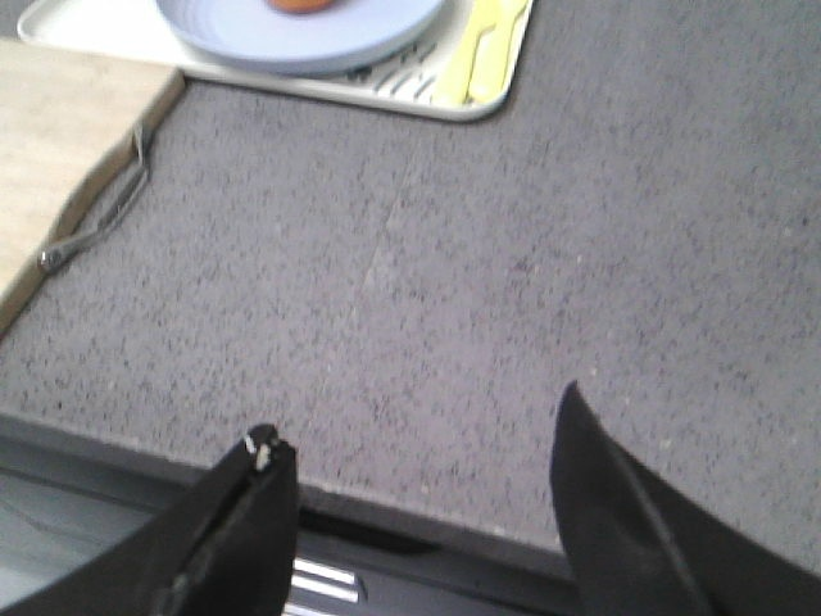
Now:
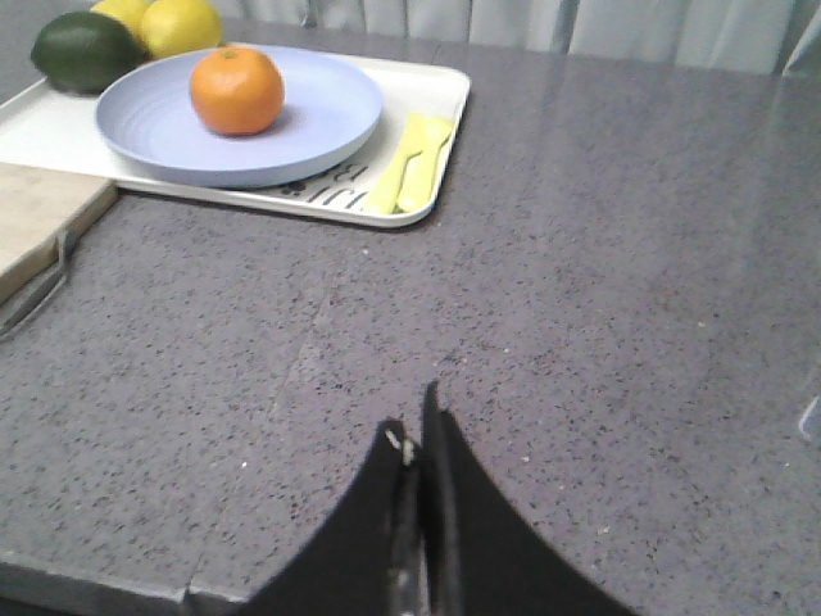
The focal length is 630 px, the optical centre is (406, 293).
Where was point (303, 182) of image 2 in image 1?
[369, 66]
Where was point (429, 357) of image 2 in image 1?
[500, 265]
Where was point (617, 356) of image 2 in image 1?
[694, 266]
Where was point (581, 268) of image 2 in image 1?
[663, 167]
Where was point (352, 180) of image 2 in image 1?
[420, 61]
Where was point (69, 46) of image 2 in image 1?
out of view
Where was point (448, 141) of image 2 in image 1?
[524, 13]
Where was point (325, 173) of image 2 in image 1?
[391, 56]
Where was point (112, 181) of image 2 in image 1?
[178, 70]
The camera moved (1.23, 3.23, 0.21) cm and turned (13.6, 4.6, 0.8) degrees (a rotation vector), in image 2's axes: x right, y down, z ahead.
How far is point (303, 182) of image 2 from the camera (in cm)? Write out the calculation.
Match in image 1: (369, 66)
Lens distortion: small
Without the rotation = (369, 66) rotated by (-13.6, -4.6, -0.8) degrees = (319, 224)
Disparity in y = 224 − 182 = 42 px
Pixels from centre = 224 − 293 = -69 px
Depth = (focal length × move down − pixels from centre × move ahead) / disparity = (630 × 3.23 − (-69) × 0.21) / 42 = (2034.9 − (-14.49)) / 42 = 2049.39 / 42 = 48.8 cm
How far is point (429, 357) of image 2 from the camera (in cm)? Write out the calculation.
Match in image 1: (500, 265)
Lens distortion: small
Without the rotation = (500, 265) rotated by (-13.6, -4.6, -0.8) degrees = (450, 415)
Disparity in y = 415 − 357 = 58 px
Pixels from centre = 415 − 293 = 122 px
Depth = (focal length × move down − pixels from centre × move ahead) / disparity = (630 × 3.23 − 122 × 0.21) / 58 = (2034.9 − 25.62) / 58 = 2009.28 / 58 = 34.6 cm
